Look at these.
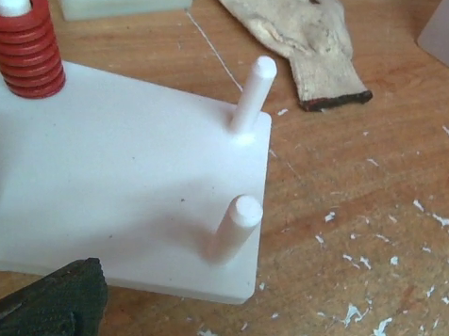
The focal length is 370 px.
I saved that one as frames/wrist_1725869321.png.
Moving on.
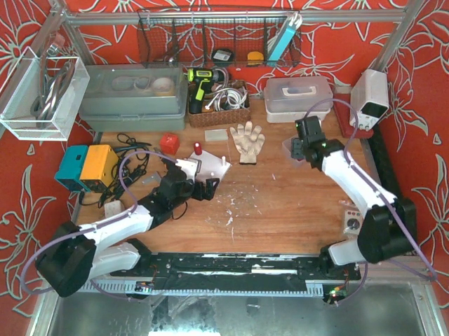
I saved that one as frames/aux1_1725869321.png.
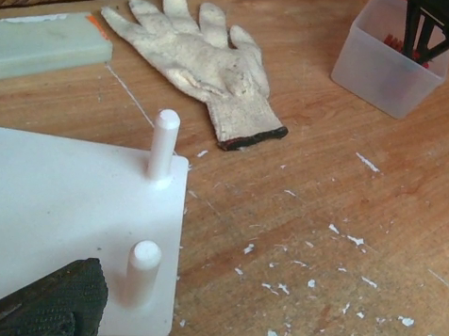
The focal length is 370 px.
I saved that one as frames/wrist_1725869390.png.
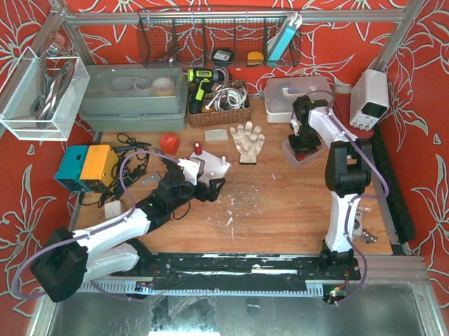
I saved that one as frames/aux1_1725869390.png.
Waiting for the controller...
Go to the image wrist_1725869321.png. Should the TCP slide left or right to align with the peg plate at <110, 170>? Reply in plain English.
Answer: For the peg plate at <110, 170>, it's left.
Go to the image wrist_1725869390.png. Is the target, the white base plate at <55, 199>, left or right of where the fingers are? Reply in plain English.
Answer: I'm going with left.
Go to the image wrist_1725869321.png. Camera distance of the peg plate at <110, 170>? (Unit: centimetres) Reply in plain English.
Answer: I'd say 19 cm.
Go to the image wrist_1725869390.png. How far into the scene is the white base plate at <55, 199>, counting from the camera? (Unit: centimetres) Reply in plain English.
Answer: About 21 cm.
